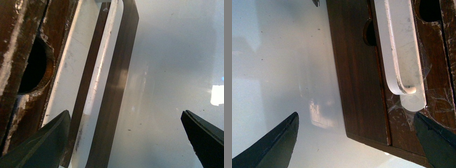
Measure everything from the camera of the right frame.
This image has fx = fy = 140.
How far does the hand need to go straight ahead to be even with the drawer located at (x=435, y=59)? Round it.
Looks like 5 centimetres.

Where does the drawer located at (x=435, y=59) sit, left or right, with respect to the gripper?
Right.

